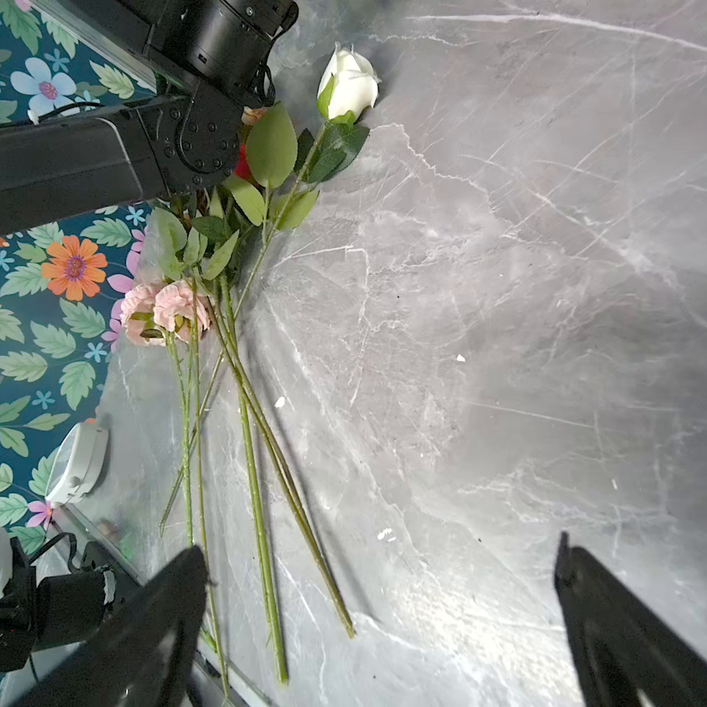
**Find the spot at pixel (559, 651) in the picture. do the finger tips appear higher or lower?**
Higher.

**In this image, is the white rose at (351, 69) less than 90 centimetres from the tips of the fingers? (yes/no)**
Yes.

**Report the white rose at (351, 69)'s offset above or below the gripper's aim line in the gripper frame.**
Up 12.9 centimetres.

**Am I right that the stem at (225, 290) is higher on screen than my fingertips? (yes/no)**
Yes.

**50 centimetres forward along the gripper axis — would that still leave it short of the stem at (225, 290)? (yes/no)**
No.

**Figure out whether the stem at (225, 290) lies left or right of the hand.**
Left.

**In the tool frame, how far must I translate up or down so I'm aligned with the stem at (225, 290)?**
Down 5.4 centimetres.

